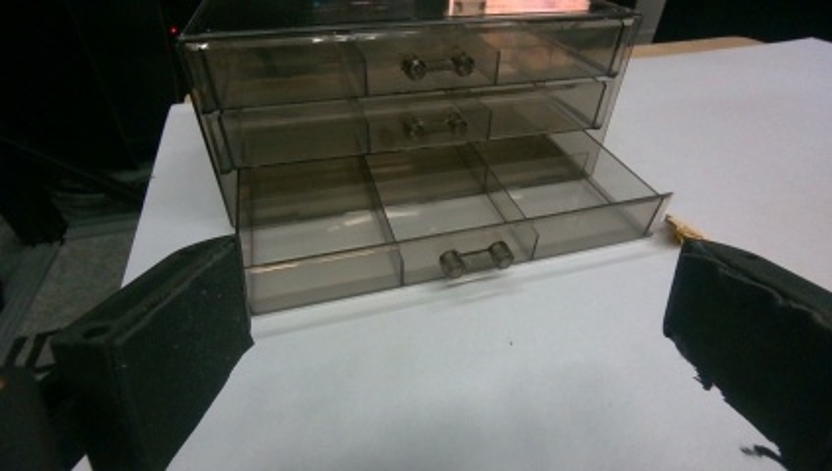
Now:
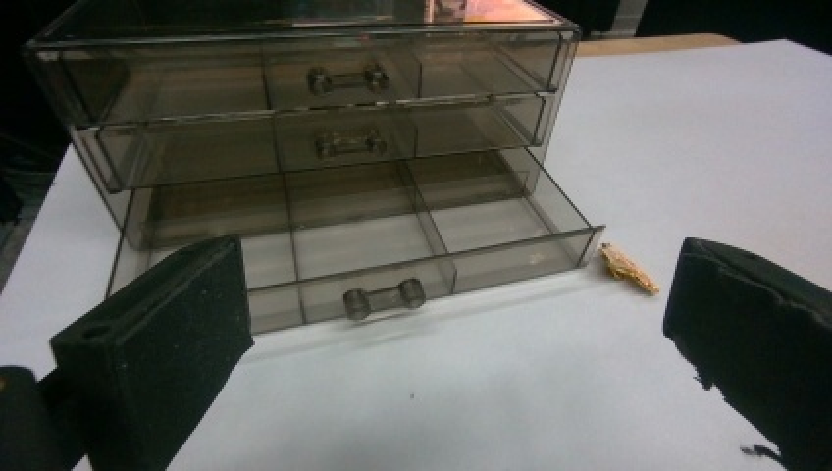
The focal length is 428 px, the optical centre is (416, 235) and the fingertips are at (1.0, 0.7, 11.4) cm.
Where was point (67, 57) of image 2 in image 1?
[207, 48]
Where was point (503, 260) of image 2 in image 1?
[578, 226]
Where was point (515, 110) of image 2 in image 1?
[577, 95]
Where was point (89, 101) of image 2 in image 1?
[217, 87]
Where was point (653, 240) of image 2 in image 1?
[712, 212]
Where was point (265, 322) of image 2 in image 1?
[366, 285]
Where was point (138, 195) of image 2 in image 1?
[242, 176]
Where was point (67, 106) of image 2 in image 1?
[202, 92]
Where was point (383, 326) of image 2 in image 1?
[474, 287]
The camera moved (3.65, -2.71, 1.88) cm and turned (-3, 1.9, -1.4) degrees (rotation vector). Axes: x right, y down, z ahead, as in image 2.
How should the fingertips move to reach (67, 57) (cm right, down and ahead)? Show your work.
Match in image 1: (207, 48)
Lens distortion: small
With the camera's turn undone = (207, 48) rotated by (3, -1.9, 1.4) degrees = (189, 12)
Parallax in x = 189 − 67 = 122 px
Pixels from centre = 189 − 416 = -227 px
Depth = (focal length × move right − pixels from centre × move ahead) / parallax = (428 × 3.65 − (-227) × 1.88) / 122 = (1562.2 − (-426.76)) / 122 = 1988.96 / 122 = 16.3 cm
Right of the camera ≈ -13.4 cm
Down from the camera ≈ -6.9 cm
Offset = (right, down, depth) − fingertips = (-13.4, -6.9, 16.3) − (1.0, 0.7, 11.4) = (-14.4, -7.6, 4.9) cm
If I closed now, would that point be between the fingertips? no
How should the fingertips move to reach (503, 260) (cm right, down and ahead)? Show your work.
Match in image 1: (578, 226)
Lens distortion: small
With the camera's turn undone = (578, 226) rotated by (3, -1.9, 1.4) degrees = (563, 208)
Parallax in x = 563 − 503 = 60 px
Pixels from centre = 563 − 416 = 147 px
Depth = (focal length × move right − pixels from centre × move ahead) / parallax = (428 × 3.65 − 147 × 1.88) / 60 = (1562.2 − 276.36) / 60 = 1285.84 / 60 = 21.4 cm
Right of the camera = (x − centre x) × depth / focal length = (503 − 416) × 21.4 / 428 = 4.3 cm
Down from the camera = (y − centre y) × depth / focal length = (260 − 235) × 21.4 / 428 = 1.2 cm
Offset = (right, down, depth) − fingertips = (4.3, 1.2, 21.4) − (1.0, 0.7, 11.4) = (3.3, 0.5, 10.0) cm
If I closed now, would that point be between the fingertips? no
